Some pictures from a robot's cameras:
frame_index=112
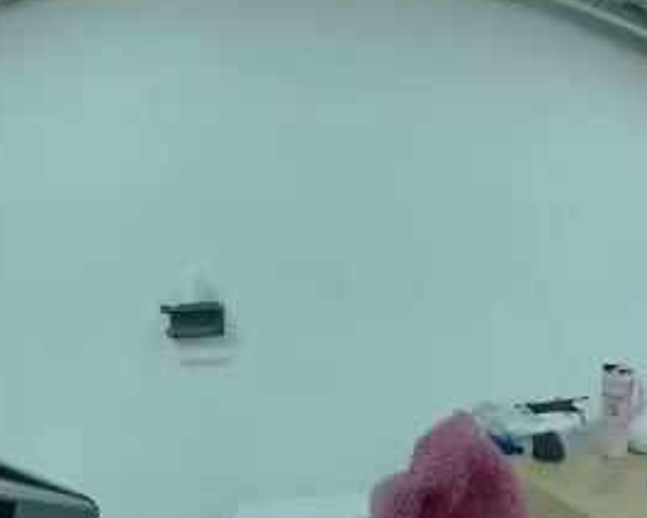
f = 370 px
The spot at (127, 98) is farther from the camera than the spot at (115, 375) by 19.2 cm.
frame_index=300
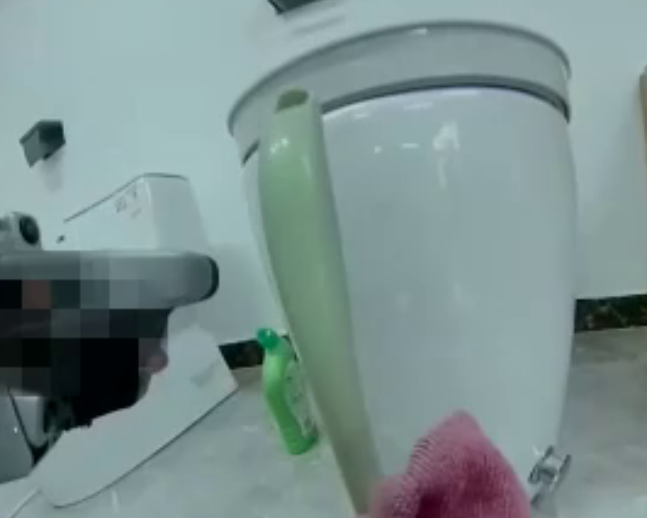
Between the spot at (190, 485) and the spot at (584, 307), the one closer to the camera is the spot at (190, 485).
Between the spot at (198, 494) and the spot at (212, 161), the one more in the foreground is the spot at (198, 494).
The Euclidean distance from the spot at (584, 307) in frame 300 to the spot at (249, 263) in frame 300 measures 98.2 cm.
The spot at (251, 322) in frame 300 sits 122.2 cm from the camera.
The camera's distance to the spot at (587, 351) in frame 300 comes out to 70.0 cm.
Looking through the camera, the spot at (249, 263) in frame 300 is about 119.2 cm away.
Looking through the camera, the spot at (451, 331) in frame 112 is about 117.5 cm away.
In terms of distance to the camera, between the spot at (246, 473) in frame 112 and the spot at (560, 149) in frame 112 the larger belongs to the spot at (560, 149) in frame 112.
